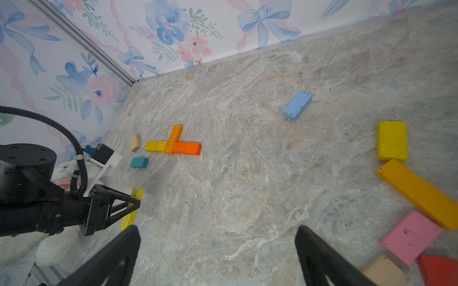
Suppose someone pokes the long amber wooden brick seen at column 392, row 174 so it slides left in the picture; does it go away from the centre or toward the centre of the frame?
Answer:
toward the centre
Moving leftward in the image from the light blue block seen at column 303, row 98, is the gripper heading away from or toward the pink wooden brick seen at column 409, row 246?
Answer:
away from
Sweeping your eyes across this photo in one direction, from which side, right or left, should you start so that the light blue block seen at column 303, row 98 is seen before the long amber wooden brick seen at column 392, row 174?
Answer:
left
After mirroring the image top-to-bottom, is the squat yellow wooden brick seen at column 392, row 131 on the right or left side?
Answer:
right
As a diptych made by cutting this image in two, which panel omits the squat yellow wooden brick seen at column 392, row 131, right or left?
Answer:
left
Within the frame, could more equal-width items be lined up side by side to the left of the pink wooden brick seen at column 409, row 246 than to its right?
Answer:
yes
